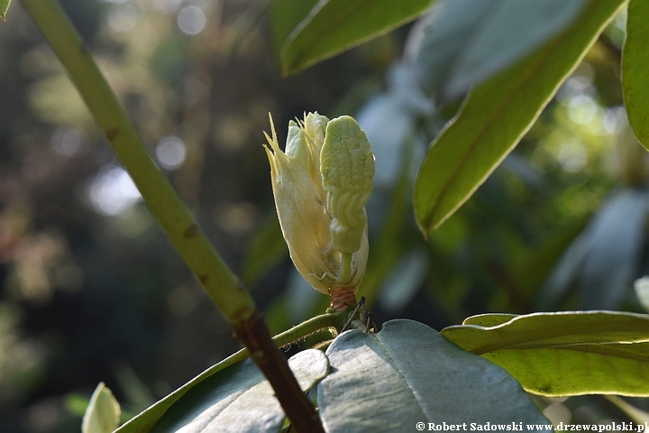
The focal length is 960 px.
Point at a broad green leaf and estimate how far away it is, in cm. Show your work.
Position in the image: (415, 383)
Opposite edges: (324, 378), (530, 400)
Apparent size = √((530 - 324)² + (400 - 378)²) = 207 px
Physical size ≈ 4.7 cm
Distance = focal length × physical size / apparent size = 960 × 4.7 / 207 = 21.8 cm
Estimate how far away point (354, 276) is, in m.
0.264
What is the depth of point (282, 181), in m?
0.265
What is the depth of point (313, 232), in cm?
26.5
